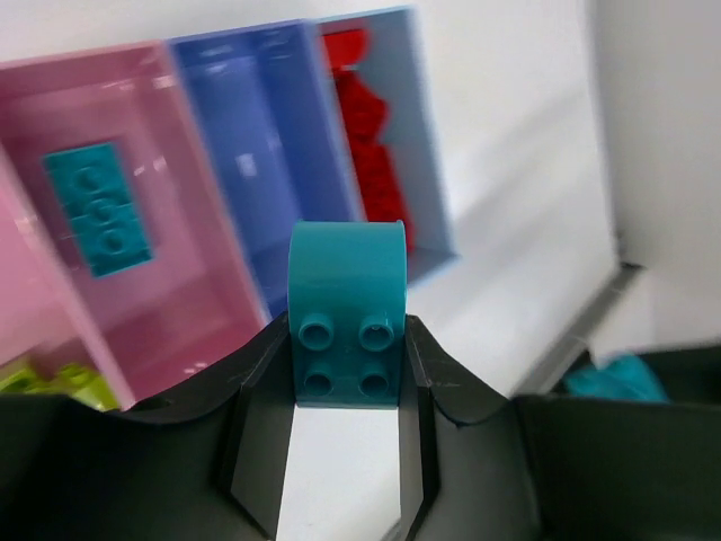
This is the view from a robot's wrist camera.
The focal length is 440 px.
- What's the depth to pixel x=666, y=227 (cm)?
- About 62.8 centimeters
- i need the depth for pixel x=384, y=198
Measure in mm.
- About 306 millimeters
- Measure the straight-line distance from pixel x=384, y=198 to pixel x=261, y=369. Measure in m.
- About 0.226 meters
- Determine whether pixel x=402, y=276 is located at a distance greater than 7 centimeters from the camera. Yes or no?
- Yes
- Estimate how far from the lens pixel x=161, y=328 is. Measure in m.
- About 0.268 meters
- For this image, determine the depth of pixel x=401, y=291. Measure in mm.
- About 118 millimeters
